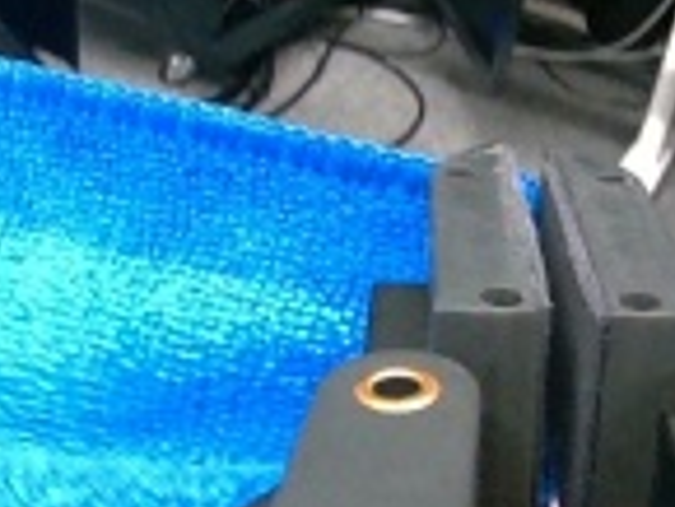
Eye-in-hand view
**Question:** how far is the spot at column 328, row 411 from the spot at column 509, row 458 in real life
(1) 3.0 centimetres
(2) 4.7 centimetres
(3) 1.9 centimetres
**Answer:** 3

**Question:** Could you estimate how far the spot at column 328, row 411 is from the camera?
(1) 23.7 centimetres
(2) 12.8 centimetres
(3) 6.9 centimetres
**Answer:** 3

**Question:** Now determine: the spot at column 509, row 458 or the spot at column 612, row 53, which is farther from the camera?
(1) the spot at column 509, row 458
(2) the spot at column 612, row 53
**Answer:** 2

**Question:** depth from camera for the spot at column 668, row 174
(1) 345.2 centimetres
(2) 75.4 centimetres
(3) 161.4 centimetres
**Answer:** 3

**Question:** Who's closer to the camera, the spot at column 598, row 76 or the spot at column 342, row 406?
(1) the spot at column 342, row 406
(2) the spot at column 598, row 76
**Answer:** 1

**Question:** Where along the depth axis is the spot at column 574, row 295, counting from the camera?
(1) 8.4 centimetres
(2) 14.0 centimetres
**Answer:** 1

